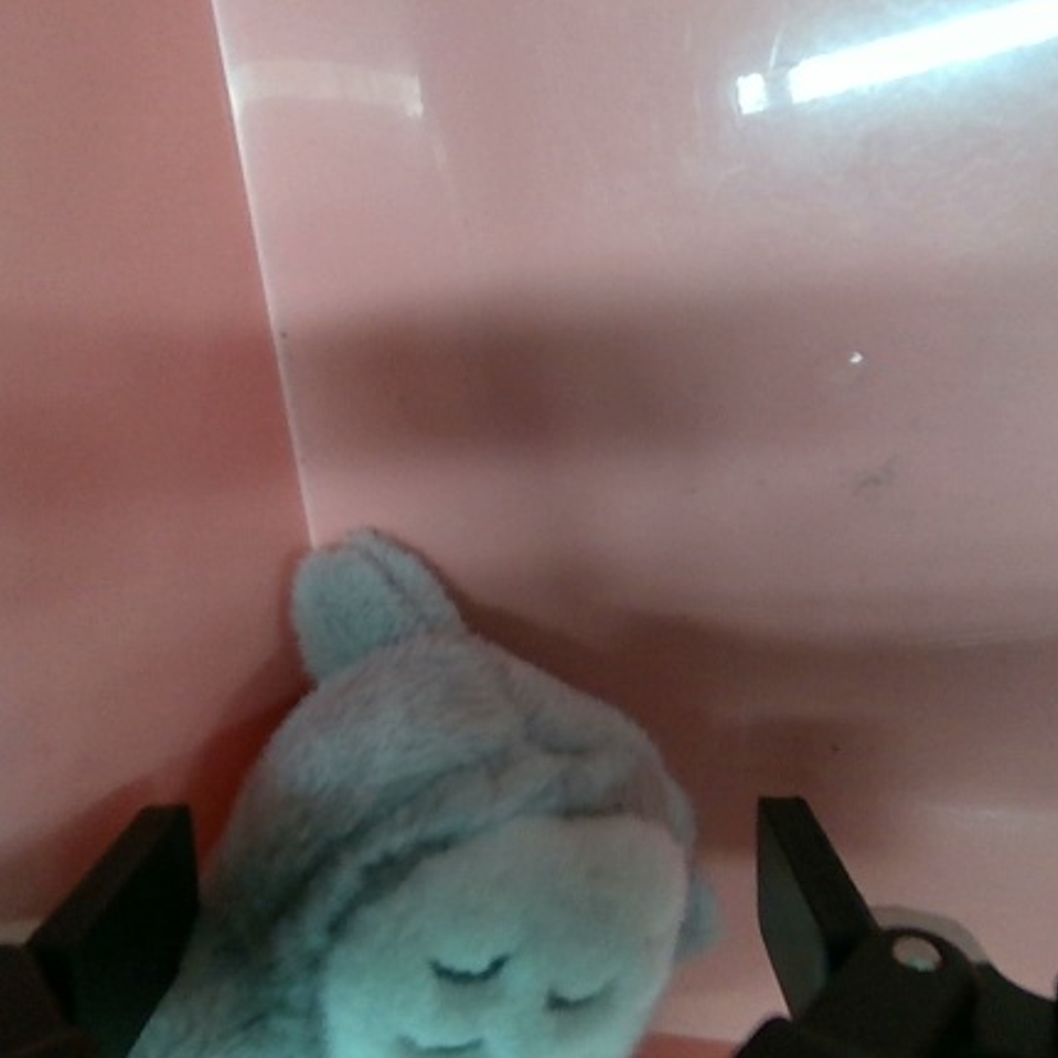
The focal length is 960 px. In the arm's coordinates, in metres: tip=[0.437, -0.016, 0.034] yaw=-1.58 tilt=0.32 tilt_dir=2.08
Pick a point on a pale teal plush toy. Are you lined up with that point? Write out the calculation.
Pale teal plush toy: at (453, 874)
Spot straight below the gripper: (477, 817)
Gap right in the picture ≈ 0.006 m, after correcting for the viewing angle (in raw pixels, the point is left of the landing spot)
Gap up in the picture ≈ 0.011 m, after correcting for the viewing angle (in raw pixels, the point is below the landing spot)
Picture right, in the arm's axes = (cos(yaw), sin(yaw)) = (cos(-1.58), sin(-1.58)) = (-0.009, -1.000)
Picture up, in the arm's axes = (-sin(yaw), cos(yaw)) = (1.000, -0.009)
Move = gap right × picture right + gap up × picture up = 0.006 × (-0.009, -1.000) + 0.011 × (1.000, -0.009) = (0.011, -0.006) m
Goal = tip + move = (0.437, -0.016) + (0.011, -0.006) = (0.448, -0.022) m
Length of the move = √(0.011² + (-0.006)²) = 0.013 m
Lined up (within 0.02 m)? 0.013 < 0.02, so yes
